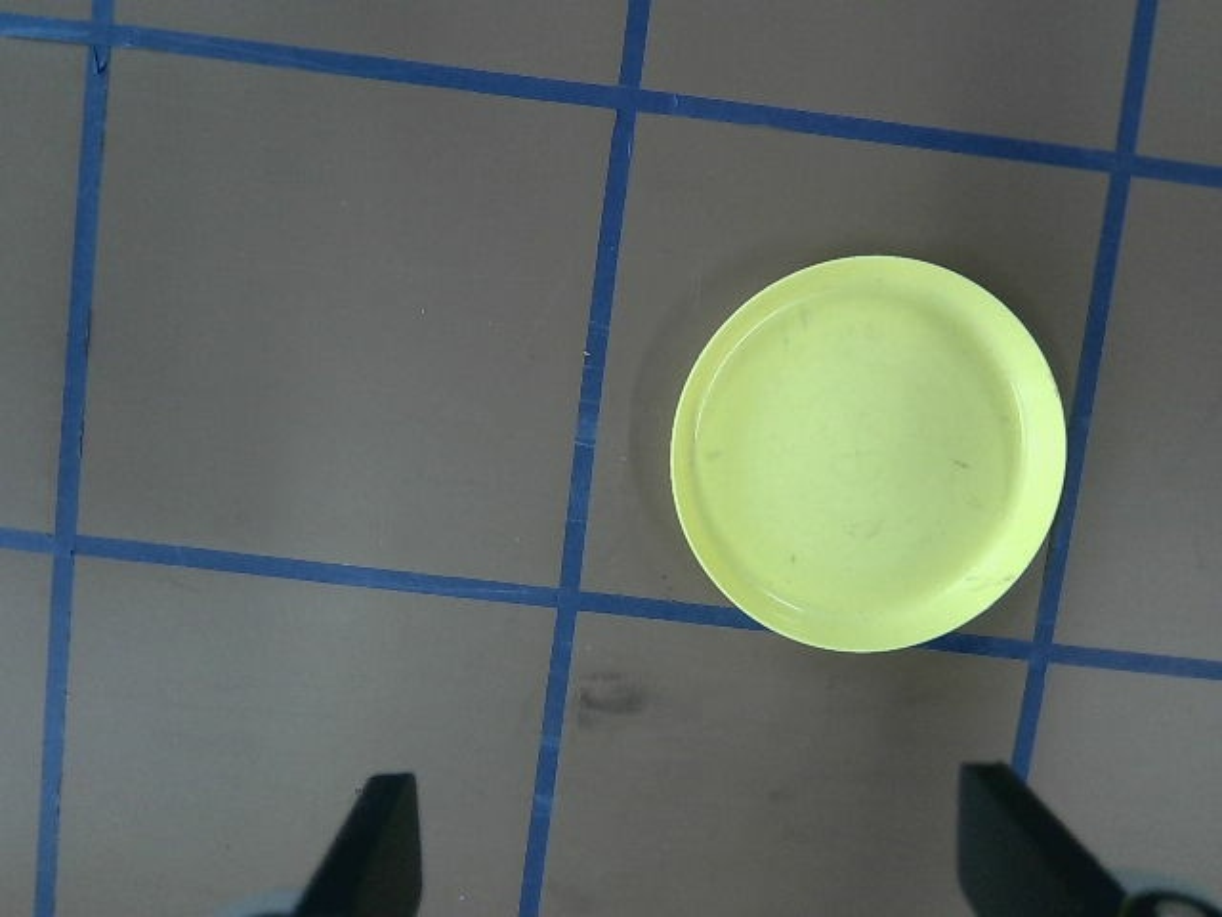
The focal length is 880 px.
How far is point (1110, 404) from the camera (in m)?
0.429
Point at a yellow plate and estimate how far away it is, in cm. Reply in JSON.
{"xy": [871, 453], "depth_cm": 42.7}
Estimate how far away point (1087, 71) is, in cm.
41.1
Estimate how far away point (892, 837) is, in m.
0.452
